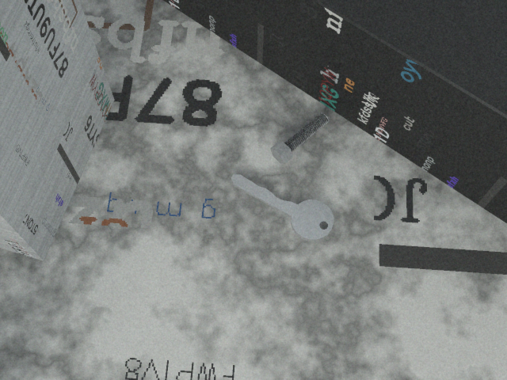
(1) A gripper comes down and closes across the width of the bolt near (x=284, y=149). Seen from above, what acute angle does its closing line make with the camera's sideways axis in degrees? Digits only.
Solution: 47
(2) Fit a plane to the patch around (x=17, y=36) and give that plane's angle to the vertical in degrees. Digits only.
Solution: 0
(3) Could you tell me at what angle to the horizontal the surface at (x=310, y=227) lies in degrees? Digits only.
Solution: 0
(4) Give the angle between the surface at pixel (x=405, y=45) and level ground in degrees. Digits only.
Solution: 0
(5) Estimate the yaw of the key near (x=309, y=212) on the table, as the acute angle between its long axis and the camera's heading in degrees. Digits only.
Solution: 70
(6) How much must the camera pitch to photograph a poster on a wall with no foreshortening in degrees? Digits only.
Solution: 67
